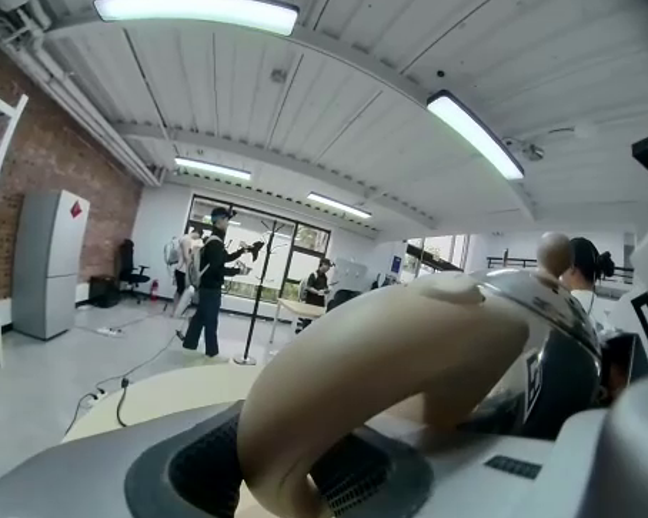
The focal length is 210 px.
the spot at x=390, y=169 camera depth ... 3.1 m
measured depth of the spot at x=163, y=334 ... 2.2 m
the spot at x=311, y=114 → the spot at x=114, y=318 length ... 3.7 m
